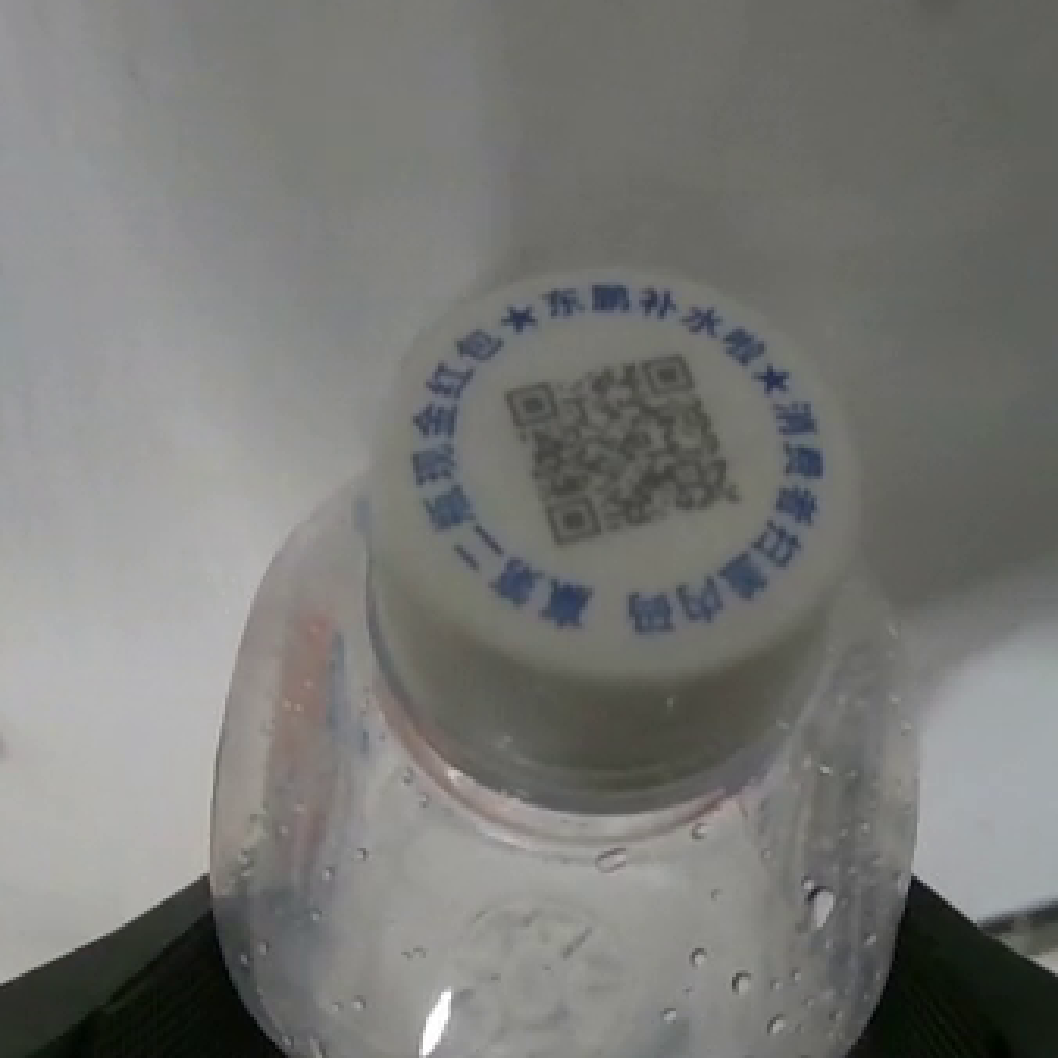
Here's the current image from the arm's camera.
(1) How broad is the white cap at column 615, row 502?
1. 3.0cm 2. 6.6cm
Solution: 1
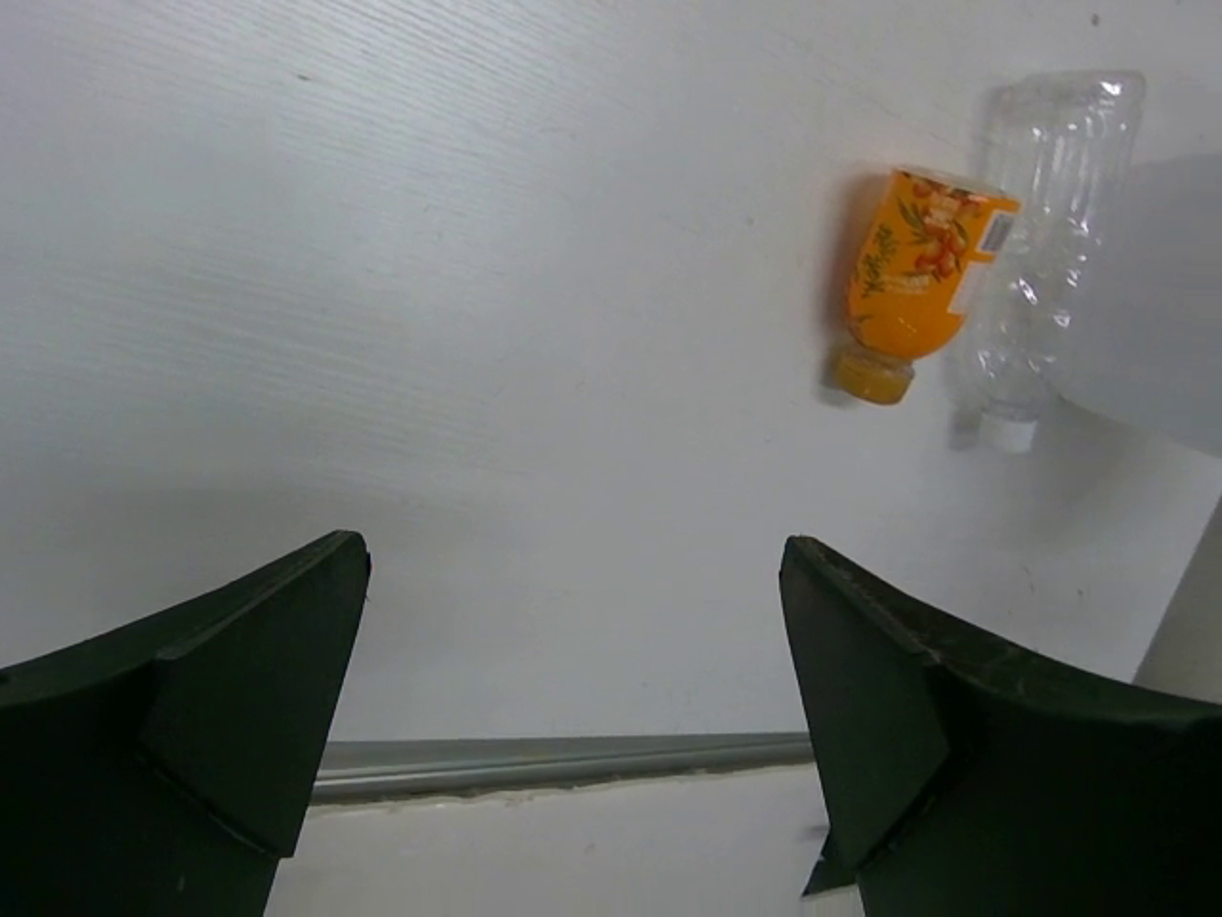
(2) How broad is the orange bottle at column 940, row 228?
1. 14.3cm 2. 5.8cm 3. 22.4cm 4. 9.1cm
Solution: 2
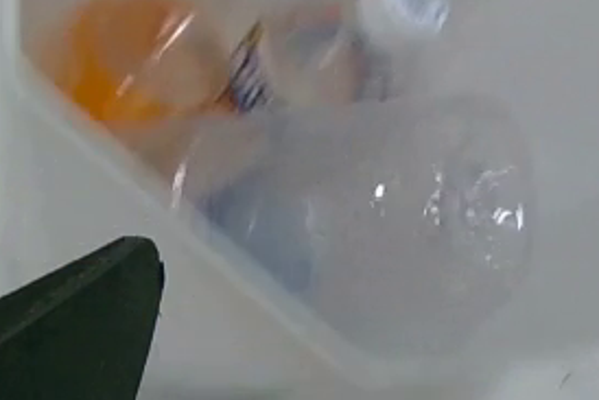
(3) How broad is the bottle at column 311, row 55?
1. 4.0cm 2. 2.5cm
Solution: 1
